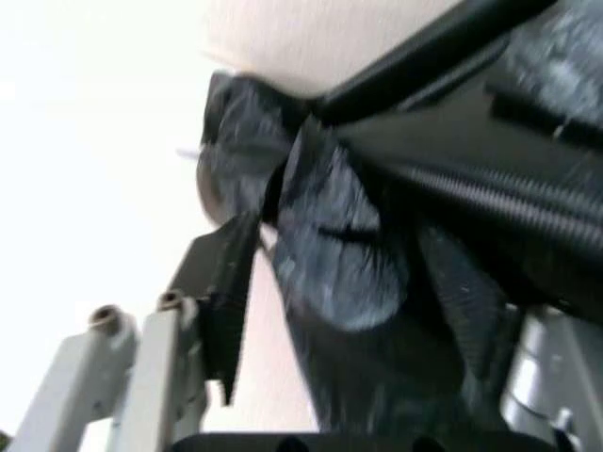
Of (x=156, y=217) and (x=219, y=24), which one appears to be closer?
(x=219, y=24)

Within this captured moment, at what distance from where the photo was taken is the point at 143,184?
232mm

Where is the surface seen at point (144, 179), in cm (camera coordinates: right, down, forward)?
(-11.7, -2.7, 23.0)

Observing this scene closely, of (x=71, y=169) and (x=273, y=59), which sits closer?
(x=273, y=59)

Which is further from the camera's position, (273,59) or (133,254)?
(133,254)

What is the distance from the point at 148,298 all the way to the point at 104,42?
0.166 metres

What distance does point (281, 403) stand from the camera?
289 millimetres

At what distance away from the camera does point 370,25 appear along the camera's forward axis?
0.490ft

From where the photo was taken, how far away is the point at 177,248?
0.249 m

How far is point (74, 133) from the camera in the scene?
0.735 ft

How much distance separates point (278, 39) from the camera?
16.4cm

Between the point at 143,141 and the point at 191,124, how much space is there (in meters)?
0.044

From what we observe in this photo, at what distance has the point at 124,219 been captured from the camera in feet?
0.821

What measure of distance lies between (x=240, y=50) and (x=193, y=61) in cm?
3.2

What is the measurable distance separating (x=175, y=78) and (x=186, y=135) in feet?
0.090

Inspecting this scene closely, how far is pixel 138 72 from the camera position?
19.6 cm

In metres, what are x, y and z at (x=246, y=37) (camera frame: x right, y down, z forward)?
(-0.029, -0.079, 0.169)

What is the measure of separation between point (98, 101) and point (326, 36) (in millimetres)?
163

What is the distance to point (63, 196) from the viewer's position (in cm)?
24.8

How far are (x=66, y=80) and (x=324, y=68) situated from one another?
0.594 feet

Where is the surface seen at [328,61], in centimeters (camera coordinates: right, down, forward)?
(1.5, -6.6, 16.1)
